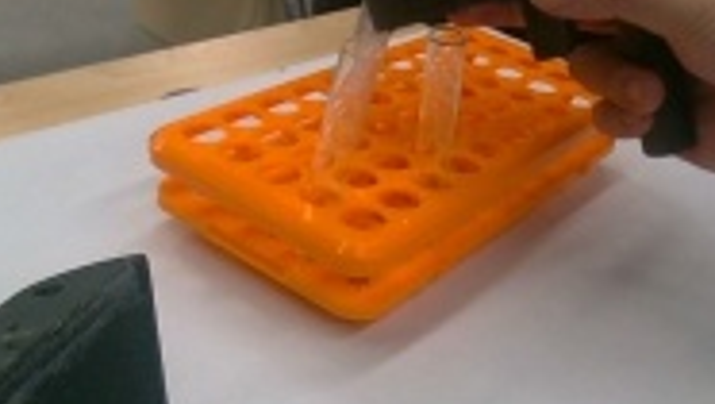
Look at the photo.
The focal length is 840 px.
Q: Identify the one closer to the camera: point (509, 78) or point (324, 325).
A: point (324, 325)
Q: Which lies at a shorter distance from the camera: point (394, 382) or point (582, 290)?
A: point (394, 382)
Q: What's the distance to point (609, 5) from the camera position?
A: roughly 30.7cm
